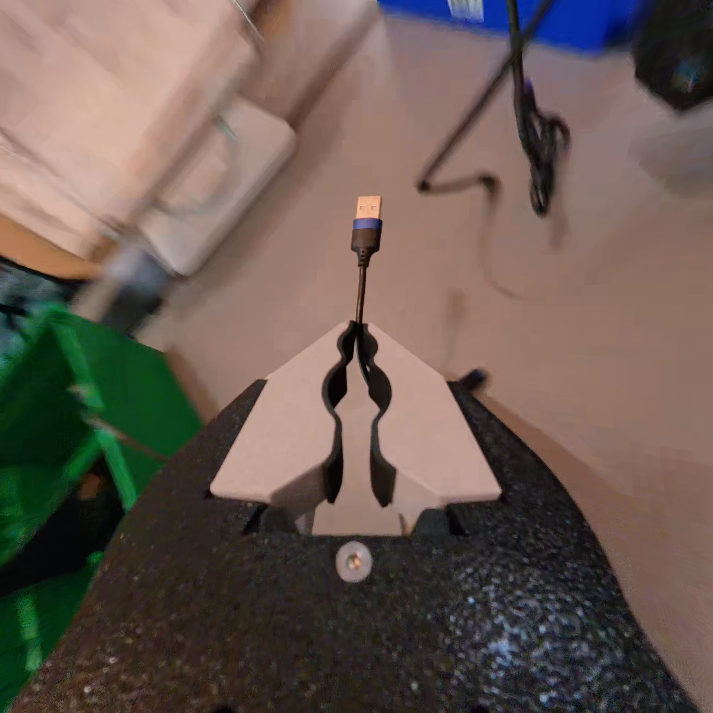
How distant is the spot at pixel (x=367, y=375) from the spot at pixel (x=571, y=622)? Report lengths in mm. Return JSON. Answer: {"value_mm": 111}
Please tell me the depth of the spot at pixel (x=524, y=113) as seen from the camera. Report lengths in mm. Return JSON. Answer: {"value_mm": 175}
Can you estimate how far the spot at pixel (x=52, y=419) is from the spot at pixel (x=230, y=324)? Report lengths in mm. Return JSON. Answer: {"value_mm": 225}
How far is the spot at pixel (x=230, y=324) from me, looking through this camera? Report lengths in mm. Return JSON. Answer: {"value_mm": 322}
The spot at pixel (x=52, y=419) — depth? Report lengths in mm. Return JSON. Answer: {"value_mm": 331}
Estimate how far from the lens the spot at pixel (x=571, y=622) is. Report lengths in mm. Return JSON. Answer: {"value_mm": 44}
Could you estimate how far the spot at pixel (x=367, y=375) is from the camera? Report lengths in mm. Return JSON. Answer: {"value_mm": 147}
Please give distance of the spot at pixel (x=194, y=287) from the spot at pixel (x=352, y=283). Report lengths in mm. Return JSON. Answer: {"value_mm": 212}
